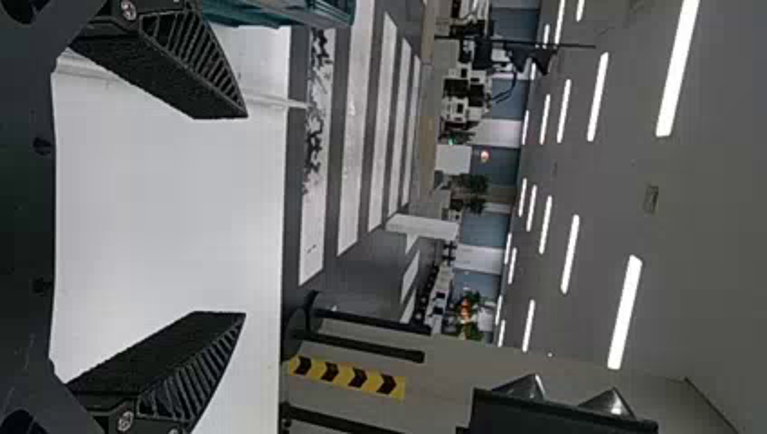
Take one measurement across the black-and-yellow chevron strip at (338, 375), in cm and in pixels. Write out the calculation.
Physical size ~ 75.1 cm
Edges: (291, 365), (404, 389)
Size in pixels = sqrt((404 - 291)**2 + (389 - 365)**2) = 116 px
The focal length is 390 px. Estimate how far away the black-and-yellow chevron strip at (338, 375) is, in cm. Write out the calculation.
Distance from the camera = focal length * physical size / size in pixels = 390 * 75.1 / 116 = 252.5 cm
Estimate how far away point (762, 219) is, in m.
2.235
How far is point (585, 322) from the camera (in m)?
5.019
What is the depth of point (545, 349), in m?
6.935
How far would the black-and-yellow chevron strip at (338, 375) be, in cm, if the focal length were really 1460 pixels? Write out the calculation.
Distance from the camera = focal length * physical size / size in pixels = 1460 * 75.1 / 116 = 945.2 cm
